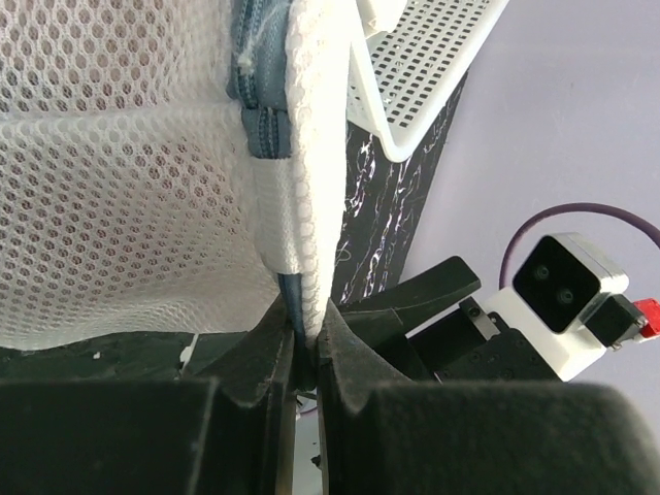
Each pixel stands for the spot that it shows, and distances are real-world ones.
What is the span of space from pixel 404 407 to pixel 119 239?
0.11 metres

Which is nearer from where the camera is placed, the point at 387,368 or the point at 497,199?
the point at 387,368

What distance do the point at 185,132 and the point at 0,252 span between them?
0.213 ft

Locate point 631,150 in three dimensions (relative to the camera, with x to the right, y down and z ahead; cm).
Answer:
(44.6, -14.4, 67.2)

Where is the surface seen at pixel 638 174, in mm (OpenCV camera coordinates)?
(451, -106, 663)

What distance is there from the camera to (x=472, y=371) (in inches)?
9.06

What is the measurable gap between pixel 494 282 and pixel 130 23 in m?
0.74

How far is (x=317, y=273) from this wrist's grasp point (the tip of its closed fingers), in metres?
0.05

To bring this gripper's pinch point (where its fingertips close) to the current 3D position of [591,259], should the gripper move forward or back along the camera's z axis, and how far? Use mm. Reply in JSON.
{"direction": "forward", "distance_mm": 82}

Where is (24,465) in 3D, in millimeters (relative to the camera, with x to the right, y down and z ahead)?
(-21, 15, 29)

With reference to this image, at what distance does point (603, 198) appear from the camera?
684 mm

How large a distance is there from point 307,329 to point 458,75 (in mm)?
424

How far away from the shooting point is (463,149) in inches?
31.75

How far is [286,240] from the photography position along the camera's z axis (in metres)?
0.09

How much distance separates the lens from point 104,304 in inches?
5.51

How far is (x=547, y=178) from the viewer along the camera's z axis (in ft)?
2.39

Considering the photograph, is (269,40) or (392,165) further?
(392,165)

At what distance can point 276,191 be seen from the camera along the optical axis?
8.4 centimetres

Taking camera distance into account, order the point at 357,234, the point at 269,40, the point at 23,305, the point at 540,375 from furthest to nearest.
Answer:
the point at 357,234, the point at 540,375, the point at 23,305, the point at 269,40

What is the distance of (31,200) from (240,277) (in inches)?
2.33

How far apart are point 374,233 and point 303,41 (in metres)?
0.58

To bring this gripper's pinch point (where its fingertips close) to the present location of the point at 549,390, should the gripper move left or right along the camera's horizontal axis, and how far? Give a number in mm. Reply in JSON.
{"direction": "right", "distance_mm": 25}

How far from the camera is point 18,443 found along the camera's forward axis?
30mm

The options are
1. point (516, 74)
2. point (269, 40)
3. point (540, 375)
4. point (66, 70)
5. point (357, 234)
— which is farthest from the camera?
point (516, 74)

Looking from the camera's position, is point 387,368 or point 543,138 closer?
point 387,368

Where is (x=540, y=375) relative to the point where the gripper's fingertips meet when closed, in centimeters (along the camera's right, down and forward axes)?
(11.1, 4.4, 7.2)

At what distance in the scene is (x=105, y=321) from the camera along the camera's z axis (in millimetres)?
146
